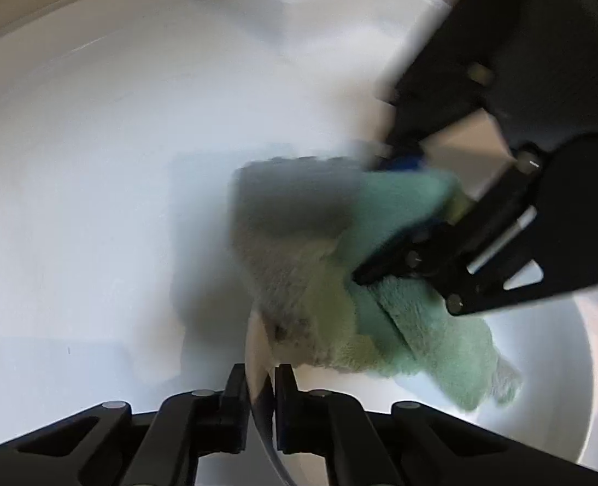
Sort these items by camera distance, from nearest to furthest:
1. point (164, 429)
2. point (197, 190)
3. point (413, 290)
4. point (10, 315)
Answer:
1. point (164, 429)
2. point (413, 290)
3. point (10, 315)
4. point (197, 190)

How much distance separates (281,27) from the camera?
15.18 inches

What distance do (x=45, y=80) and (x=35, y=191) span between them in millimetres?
152

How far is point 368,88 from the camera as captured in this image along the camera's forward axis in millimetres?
358

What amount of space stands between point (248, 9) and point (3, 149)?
0.26m

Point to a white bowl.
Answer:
[592,361]

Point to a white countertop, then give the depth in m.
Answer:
(72,225), 0.251 m

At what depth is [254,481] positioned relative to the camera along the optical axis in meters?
0.18

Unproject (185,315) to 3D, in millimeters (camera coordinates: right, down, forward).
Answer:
(-66, 41, 229)

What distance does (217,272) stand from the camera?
24.6cm

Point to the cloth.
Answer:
(337, 301)

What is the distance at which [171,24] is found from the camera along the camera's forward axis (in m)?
0.39

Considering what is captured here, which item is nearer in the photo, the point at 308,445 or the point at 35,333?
the point at 308,445

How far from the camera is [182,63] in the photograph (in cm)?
35.2

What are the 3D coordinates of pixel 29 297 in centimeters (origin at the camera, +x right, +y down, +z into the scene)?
(-17.3, 3.1, 22.1)

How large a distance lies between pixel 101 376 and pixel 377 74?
1.148 feet

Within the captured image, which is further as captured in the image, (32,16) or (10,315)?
(32,16)

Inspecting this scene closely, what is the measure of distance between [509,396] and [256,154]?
0.769 ft

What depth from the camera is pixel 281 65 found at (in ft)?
1.19

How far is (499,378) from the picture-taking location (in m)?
0.19
